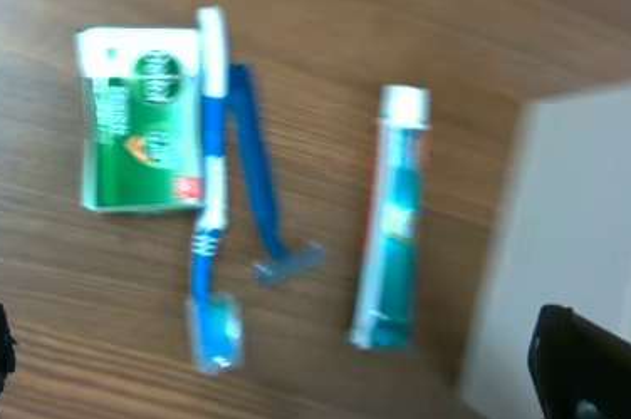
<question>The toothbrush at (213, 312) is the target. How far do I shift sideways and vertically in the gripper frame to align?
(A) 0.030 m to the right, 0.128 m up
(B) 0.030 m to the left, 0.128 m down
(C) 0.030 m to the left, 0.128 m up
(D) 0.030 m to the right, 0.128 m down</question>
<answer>B</answer>
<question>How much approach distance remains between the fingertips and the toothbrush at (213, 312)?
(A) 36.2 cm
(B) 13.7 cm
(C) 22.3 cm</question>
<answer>B</answer>
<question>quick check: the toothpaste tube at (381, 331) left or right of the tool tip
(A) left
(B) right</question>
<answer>B</answer>
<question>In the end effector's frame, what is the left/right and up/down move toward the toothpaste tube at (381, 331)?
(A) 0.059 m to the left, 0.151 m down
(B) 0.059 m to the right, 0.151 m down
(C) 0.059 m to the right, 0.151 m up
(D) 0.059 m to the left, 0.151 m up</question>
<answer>B</answer>
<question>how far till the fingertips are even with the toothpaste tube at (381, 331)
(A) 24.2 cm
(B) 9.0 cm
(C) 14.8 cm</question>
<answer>C</answer>
